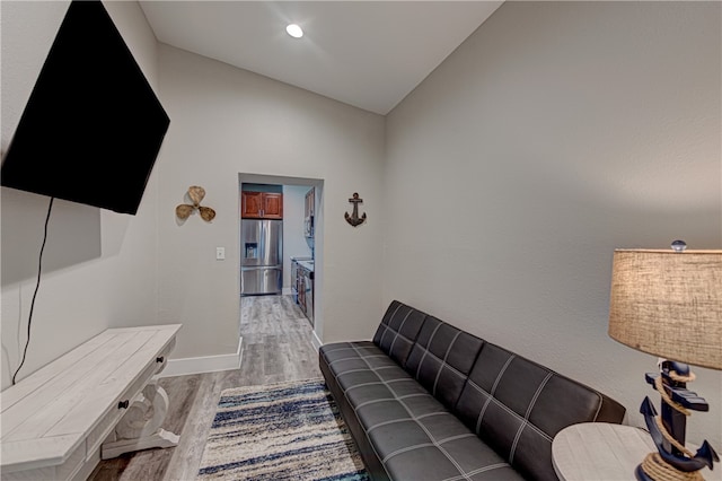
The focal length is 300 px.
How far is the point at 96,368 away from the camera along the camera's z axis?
145cm

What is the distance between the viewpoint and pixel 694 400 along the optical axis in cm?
78

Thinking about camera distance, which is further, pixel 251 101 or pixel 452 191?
pixel 251 101

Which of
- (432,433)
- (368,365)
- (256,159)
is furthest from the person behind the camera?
(256,159)

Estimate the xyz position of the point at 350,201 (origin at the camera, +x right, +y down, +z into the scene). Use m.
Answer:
(-0.13, -0.47, 3.58)

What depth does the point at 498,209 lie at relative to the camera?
6.31ft

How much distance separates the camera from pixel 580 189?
144 centimetres

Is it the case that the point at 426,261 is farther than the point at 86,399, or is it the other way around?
the point at 426,261

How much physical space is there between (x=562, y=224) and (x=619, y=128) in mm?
472

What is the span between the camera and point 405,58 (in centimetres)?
253

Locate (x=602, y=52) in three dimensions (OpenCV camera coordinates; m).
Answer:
(1.09, -0.85, 1.35)

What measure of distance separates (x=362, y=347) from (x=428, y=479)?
1.51 meters

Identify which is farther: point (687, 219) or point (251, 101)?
point (251, 101)

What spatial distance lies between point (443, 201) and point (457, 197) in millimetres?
183

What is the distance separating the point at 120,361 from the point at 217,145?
7.44 feet

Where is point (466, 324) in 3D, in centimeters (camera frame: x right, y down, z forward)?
(78, 62, 220)

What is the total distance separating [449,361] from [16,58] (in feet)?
8.54

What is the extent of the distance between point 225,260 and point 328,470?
87.5 inches

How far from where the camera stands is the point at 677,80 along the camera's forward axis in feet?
3.66

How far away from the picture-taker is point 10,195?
1228mm

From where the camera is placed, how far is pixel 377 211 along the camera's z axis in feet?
12.1

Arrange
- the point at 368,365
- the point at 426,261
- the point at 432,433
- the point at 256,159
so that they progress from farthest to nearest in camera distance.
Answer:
the point at 256,159, the point at 426,261, the point at 368,365, the point at 432,433

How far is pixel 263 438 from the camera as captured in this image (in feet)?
6.78
